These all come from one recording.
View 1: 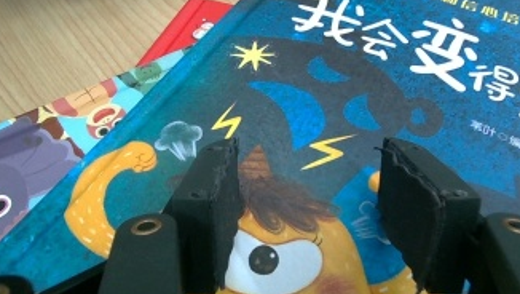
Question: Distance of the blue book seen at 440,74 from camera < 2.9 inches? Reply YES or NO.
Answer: NO.

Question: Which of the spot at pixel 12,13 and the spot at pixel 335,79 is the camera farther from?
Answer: The spot at pixel 12,13.

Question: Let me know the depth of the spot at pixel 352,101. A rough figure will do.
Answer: Roughly 5 inches.

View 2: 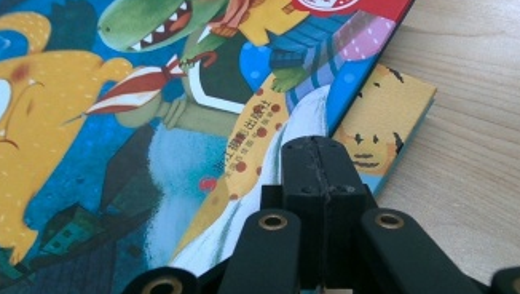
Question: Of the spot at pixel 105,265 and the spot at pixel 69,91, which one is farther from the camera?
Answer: The spot at pixel 69,91.

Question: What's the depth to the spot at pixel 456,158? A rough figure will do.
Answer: Roughly 5 inches.

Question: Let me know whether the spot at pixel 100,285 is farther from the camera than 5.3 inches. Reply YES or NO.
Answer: NO.

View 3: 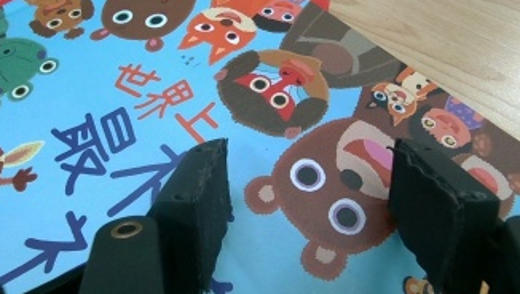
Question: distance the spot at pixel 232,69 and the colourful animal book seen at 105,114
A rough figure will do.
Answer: Roughly 2 inches.

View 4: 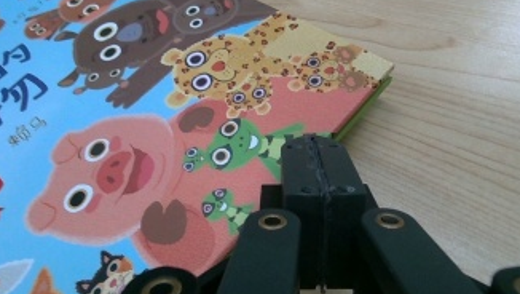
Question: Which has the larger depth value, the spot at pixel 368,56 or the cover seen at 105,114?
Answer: The cover seen at 105,114.

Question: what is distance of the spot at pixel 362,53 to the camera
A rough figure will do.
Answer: Roughly 5 inches.

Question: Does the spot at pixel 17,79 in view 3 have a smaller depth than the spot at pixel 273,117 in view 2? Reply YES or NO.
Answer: NO.

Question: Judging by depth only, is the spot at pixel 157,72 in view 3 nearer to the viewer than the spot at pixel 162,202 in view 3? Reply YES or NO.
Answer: NO.

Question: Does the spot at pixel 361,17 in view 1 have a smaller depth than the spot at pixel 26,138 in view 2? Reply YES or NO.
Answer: NO.

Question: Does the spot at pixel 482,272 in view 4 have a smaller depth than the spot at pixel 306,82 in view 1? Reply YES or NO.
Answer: YES.

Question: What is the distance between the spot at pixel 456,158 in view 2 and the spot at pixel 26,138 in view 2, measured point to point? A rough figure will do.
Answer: Roughly 6 inches.

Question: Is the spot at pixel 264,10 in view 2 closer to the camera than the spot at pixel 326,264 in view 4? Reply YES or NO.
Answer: NO.

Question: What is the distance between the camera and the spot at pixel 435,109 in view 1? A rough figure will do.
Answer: Roughly 5 inches.

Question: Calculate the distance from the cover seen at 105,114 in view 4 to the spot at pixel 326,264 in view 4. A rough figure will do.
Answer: Roughly 4 inches.

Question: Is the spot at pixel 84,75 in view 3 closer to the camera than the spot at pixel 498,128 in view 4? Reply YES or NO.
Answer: NO.

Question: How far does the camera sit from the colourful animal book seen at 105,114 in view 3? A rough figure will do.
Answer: Roughly 5 inches.

